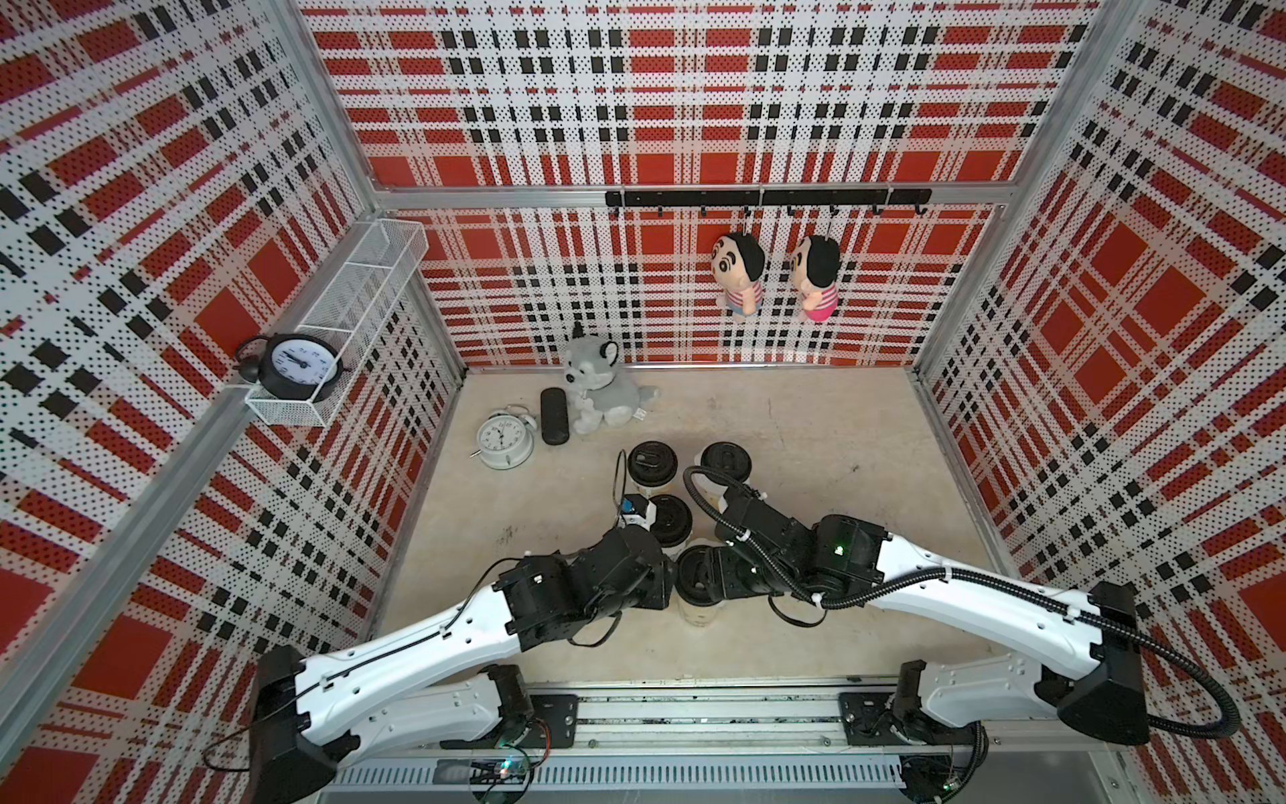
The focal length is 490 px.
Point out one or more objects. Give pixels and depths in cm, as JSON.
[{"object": "grey husky plush toy", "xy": [601, 394], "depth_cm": 104.6}, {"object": "hanging doll blue shorts", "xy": [737, 257], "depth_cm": 93.0}, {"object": "hanging doll pink dress", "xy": [817, 259], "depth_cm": 97.5}, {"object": "black hook rail", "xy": [877, 199], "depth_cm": 90.3}, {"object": "white wire basket shelf", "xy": [321, 356], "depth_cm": 67.4}, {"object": "aluminium base rail", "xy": [590, 745], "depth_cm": 73.0}]
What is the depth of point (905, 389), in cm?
121.5
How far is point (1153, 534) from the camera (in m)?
0.685
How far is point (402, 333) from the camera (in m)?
1.044
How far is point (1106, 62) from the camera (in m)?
0.746
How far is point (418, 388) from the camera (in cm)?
110.6
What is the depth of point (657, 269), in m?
1.077
